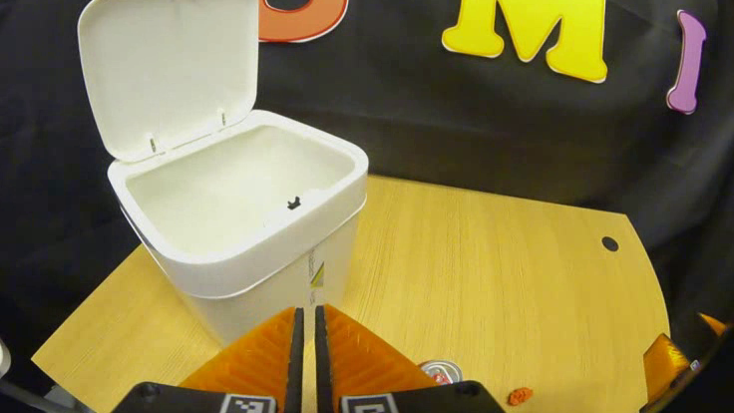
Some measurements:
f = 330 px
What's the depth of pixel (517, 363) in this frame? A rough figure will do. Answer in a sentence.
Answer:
From the lens, pixel (517, 363) is about 37 cm away.
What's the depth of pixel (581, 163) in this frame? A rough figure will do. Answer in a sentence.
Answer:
From the lens, pixel (581, 163) is about 59 cm away.
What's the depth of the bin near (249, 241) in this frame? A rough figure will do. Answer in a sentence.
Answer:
From the lens, the bin near (249, 241) is about 18 cm away.
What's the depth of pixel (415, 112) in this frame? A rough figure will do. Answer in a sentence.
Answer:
From the lens, pixel (415, 112) is about 58 cm away.
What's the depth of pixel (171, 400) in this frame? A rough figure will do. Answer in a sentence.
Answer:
From the lens, pixel (171, 400) is about 6 cm away.
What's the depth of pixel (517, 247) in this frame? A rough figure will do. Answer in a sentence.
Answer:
From the lens, pixel (517, 247) is about 57 cm away.
